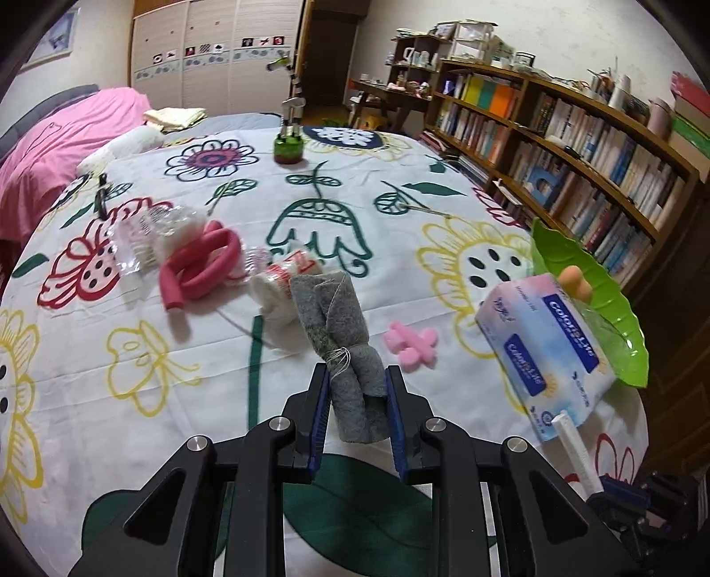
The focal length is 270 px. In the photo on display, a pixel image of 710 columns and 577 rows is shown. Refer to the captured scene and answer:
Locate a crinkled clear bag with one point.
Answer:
(151, 235)

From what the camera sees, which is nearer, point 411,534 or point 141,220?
point 411,534

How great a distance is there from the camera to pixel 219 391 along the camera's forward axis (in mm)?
144

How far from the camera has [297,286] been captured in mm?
127

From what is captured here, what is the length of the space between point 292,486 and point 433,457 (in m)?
0.09

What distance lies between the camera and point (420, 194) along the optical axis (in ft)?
1.12

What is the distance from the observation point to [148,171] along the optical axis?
0.29 meters

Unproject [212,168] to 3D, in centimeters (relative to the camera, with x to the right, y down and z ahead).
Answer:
(-19.7, -18.3, 30.8)

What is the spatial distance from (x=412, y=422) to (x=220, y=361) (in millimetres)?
128

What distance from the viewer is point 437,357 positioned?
0.621ft

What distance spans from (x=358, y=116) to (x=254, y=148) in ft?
8.73

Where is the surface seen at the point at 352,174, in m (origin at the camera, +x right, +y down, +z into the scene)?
(-0.005, -0.173, 0.345)

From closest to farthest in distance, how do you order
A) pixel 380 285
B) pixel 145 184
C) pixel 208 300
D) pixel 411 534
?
1. pixel 411 534
2. pixel 208 300
3. pixel 380 285
4. pixel 145 184

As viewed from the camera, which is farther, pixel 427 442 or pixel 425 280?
pixel 425 280

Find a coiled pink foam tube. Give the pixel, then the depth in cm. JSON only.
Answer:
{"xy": [200, 266], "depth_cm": 18.3}

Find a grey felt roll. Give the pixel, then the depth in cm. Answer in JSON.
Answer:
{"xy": [342, 329], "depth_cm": 11.7}

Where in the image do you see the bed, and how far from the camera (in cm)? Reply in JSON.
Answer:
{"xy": [133, 400], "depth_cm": 12.3}

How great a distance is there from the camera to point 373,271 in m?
0.23

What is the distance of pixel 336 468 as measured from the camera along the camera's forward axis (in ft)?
0.43

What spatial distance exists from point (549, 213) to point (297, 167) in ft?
3.14

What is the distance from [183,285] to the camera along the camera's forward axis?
16.9cm
